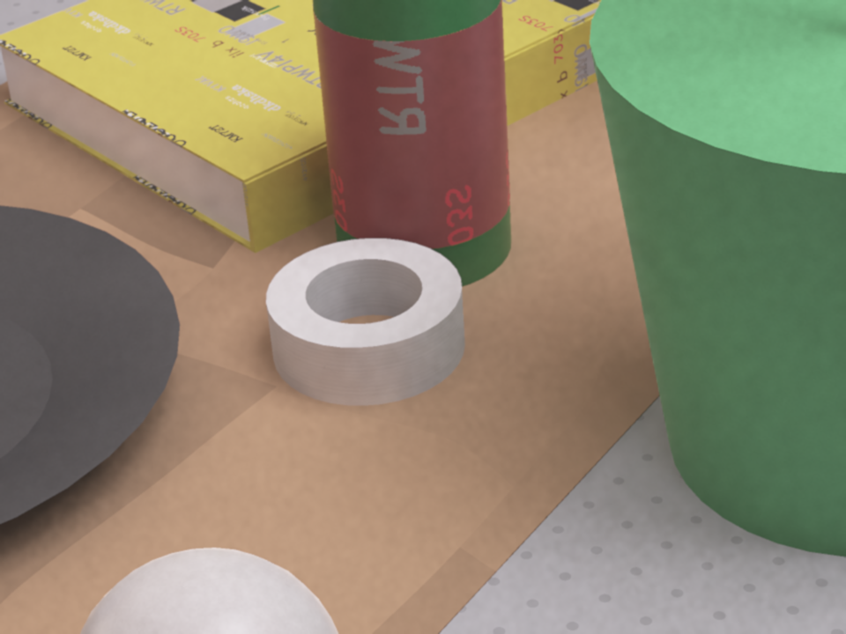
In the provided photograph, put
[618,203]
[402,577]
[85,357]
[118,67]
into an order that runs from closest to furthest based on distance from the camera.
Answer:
1. [402,577]
2. [85,357]
3. [618,203]
4. [118,67]

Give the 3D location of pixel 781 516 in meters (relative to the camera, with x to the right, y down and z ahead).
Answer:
(0.084, 0.047, 0.447)

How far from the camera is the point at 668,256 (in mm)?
419

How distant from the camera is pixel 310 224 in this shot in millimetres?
586

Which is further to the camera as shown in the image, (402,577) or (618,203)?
(618,203)

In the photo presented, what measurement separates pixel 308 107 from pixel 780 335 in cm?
23.0

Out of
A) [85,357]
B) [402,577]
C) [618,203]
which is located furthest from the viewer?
[618,203]

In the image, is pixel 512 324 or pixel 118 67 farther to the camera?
pixel 118 67

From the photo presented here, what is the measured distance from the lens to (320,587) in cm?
45.1

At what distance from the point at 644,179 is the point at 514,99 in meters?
0.22

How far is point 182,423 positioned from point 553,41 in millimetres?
201

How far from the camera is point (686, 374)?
1.445ft

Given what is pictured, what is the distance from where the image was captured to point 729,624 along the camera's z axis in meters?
0.43

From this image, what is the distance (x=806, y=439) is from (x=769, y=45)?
0.09m

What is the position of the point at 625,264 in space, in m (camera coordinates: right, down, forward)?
(0.059, -0.015, 0.557)

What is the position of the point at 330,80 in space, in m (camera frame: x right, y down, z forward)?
(-0.026, -0.065, 0.526)

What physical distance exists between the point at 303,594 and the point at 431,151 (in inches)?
7.01

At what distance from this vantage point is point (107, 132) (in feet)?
2.03

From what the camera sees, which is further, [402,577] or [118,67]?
[118,67]

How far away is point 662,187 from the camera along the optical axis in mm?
405

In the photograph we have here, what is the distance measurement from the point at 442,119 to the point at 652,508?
124mm

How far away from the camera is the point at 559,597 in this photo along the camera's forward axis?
0.44m

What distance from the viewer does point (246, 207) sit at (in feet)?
1.86
